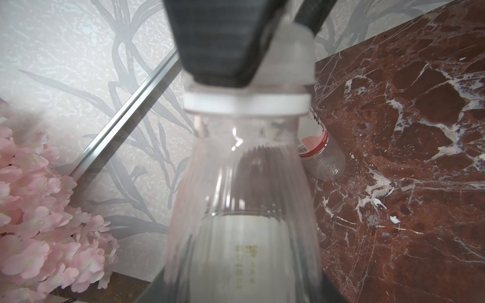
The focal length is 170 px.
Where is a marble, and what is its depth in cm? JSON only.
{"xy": [399, 104], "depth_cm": 34.5}
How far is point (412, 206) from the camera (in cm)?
24.8
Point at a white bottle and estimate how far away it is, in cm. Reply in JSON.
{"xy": [322, 156], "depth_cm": 31.1}
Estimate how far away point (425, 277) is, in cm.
20.6
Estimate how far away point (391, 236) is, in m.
0.246
